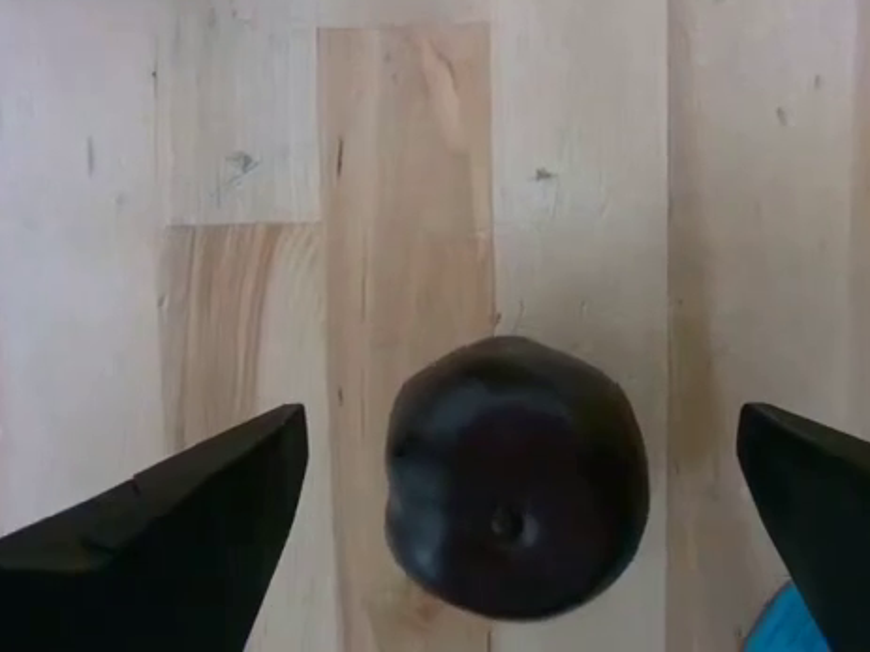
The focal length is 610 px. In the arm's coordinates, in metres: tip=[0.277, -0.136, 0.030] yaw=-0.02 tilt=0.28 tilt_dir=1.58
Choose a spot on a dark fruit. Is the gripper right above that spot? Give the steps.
Dark fruit: pixel (517, 502)
Where the gripper would land: (527, 425)
Gap right in the picture ≈ -0.002 m
Gap up in the picture ≈ -0.013 m
Picture right, in the arm's axes = (cos(yaw), sin(yaw)) = (cos(-0.02), sin(-0.02)) = (1.000, -0.020)
Picture up, in the arm's axes = (-sin(yaw), cos(yaw)) = (0.020, 1.000)
Move = gap right * picture right + gap up * picture up = -0.002 * (1.000, -0.020) + (-0.013) * (0.020, 1.000) = (-0.002, -0.013) m
Goal = tip + move = (0.277, -0.136) + (-0.002, -0.013) = (0.275, -0.149) m
Distance to move = sqrt((-0.002)^2 + (-0.013)^2) = 0.013 m
Lined up (within 0.02 m)? 0.013 < 0.02, so yes
